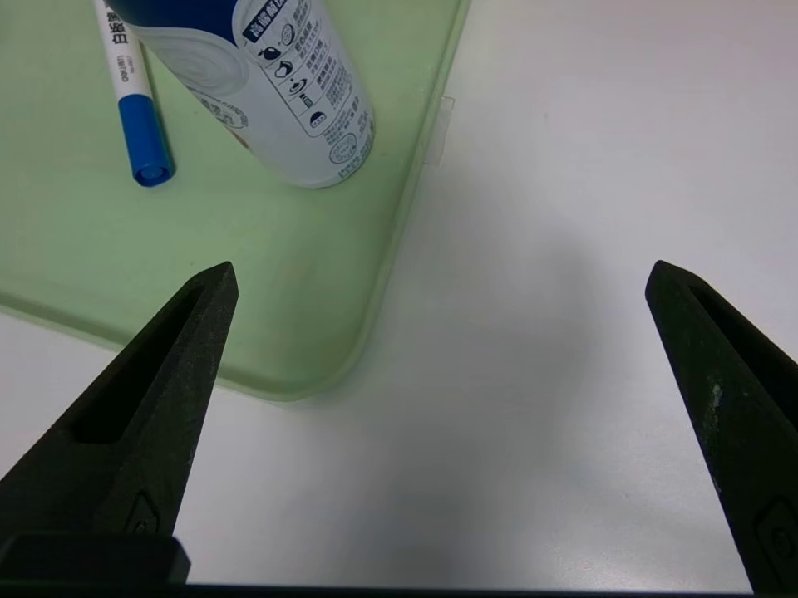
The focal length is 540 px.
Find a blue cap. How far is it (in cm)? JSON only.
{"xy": [146, 148], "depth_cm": 23.1}
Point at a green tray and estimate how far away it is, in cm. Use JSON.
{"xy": [7, 217], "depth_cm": 25.6}
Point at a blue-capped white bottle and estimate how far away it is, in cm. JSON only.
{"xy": [250, 51], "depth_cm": 13.8}
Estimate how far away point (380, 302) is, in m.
0.212
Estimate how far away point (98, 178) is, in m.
0.250
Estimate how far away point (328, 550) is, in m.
0.199
